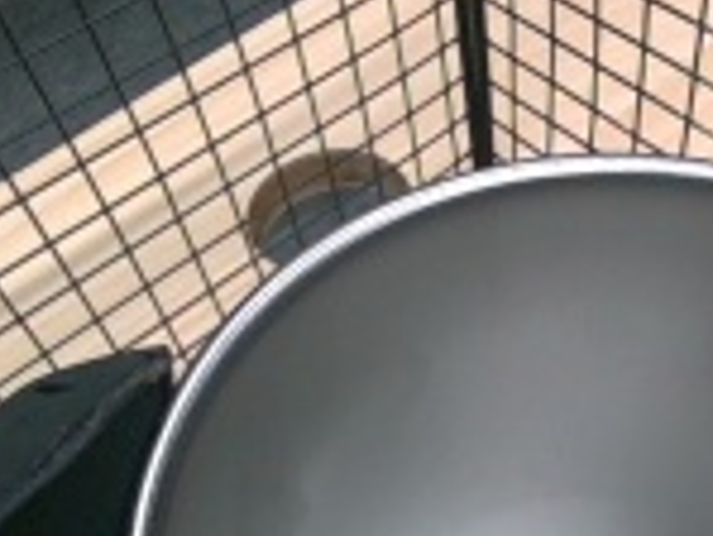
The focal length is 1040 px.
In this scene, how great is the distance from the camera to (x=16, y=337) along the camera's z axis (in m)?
0.317

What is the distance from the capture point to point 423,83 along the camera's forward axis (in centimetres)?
35.3

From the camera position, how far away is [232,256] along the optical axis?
31.8 cm

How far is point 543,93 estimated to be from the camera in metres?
0.343

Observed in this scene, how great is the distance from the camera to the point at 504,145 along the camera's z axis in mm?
334

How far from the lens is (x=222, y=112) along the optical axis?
0.361 metres

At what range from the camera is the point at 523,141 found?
13.09 inches

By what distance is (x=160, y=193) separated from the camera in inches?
13.36

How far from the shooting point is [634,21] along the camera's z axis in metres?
0.362
